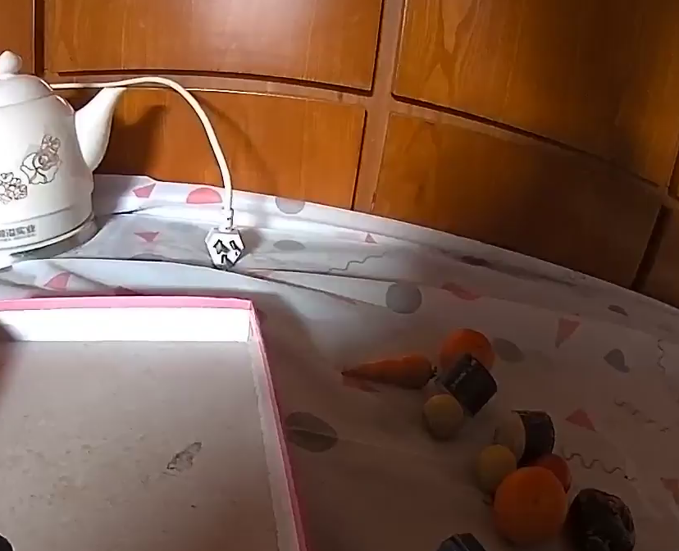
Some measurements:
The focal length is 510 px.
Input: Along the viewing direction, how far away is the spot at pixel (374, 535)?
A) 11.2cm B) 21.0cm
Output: B) 21.0cm
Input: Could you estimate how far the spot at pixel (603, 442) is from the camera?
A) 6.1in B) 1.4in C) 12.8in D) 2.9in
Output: C) 12.8in
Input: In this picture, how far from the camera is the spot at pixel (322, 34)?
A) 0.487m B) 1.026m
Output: A) 0.487m
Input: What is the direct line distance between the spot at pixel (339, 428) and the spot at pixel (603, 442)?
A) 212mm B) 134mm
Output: A) 212mm
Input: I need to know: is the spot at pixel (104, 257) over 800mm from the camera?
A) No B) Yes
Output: A) No
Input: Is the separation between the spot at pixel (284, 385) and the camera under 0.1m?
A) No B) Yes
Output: A) No
